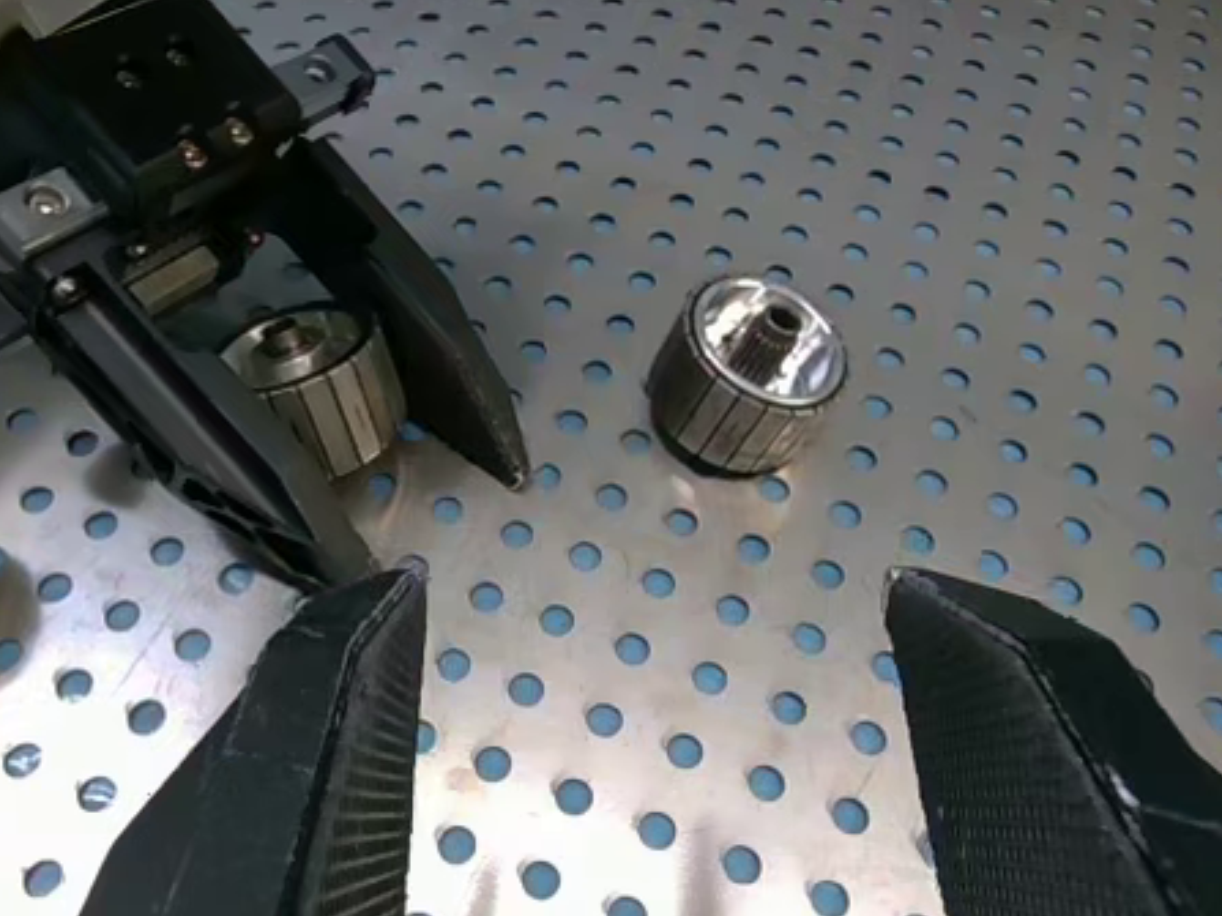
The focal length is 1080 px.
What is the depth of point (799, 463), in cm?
23.7
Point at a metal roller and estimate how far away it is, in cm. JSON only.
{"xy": [747, 373], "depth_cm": 21.7}
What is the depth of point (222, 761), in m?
0.07
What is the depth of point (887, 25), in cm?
32.9
